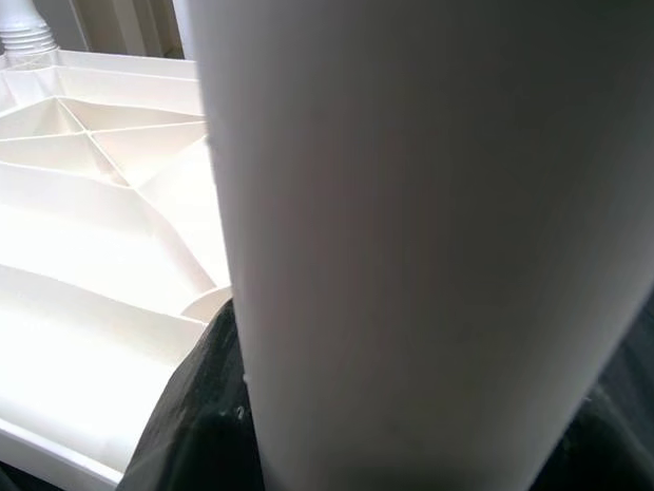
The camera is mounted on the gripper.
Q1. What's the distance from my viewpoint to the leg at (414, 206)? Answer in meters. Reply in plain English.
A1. The leg at (414, 206) lies at roughly 0.043 meters from the camera.

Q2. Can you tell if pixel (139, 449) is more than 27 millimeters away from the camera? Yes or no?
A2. Yes

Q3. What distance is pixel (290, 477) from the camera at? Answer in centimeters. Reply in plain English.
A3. The estimated depth of pixel (290, 477) from the camera is 6.1 centimeters.

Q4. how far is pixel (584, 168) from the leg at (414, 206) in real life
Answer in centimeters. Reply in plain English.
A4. Taking depth into account, the leg at (414, 206) and pixel (584, 168) are 1.7 centimeters apart.

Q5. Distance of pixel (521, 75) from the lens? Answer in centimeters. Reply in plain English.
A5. In this image, the depth of pixel (521, 75) is roughly 3.8 centimeters.

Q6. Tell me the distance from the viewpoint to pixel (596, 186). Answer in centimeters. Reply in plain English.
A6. The range from the camera to pixel (596, 186) is 4.2 centimeters.

